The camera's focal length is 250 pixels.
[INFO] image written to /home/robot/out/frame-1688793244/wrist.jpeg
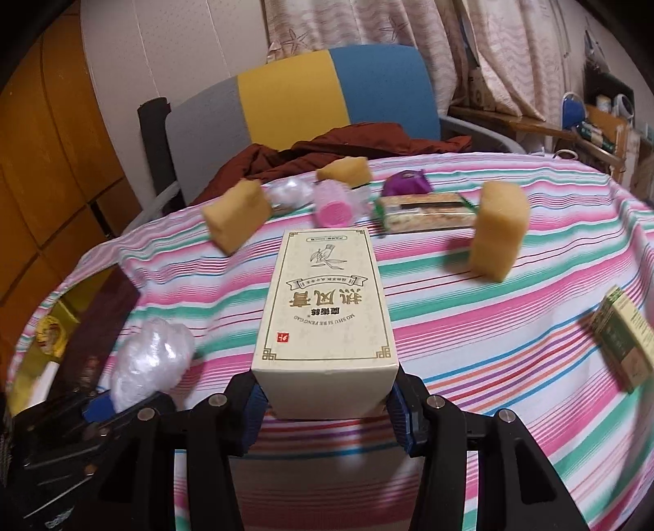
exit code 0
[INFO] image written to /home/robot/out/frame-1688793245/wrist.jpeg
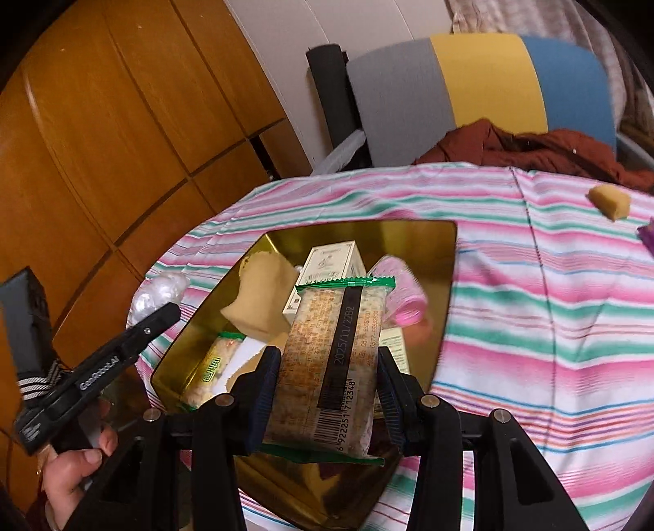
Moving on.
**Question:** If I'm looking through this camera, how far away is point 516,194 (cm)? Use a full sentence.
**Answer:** From the lens, point 516,194 is about 27.0 cm away.

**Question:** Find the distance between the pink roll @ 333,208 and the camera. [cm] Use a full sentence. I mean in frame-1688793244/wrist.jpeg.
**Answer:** The pink roll @ 333,208 lies at roughly 23.0 cm from the camera.

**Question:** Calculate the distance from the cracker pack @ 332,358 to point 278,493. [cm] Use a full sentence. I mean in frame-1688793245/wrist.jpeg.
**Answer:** From the cracker pack @ 332,358 to point 278,493 it is 14.0 cm.

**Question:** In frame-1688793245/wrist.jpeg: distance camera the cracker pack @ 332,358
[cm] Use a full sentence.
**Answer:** The distance from the camera to the cracker pack @ 332,358 is 11.3 cm.

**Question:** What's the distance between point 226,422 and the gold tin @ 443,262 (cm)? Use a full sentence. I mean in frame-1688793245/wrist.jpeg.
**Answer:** Measured in 3D, the distance from point 226,422 to the gold tin @ 443,262 is 24.9 cm.

